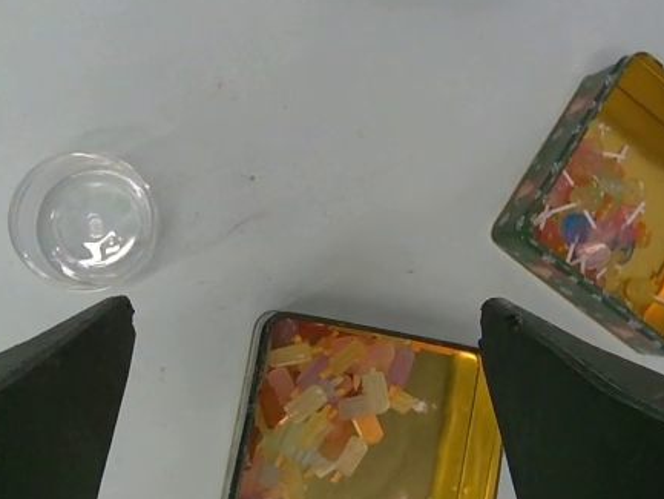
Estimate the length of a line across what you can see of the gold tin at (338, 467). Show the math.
Actual span ≈ 17.7 cm
Edge pixels: (234, 449), (495, 496)
Span in the image = √((495 − 234)² + (496 − 449)²) = 265 px
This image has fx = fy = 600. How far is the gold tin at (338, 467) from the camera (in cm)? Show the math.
Depth = focal length × actual span / span in the image = 600 × 17.7 / 265 = 40.1 cm
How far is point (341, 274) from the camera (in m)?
0.435
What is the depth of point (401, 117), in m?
0.452
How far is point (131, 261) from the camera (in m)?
0.405
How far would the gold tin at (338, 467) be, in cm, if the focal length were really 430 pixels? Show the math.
Depth = focal length × actual span / span in the image = 430 × 17.7 / 265 = 28.7 cm
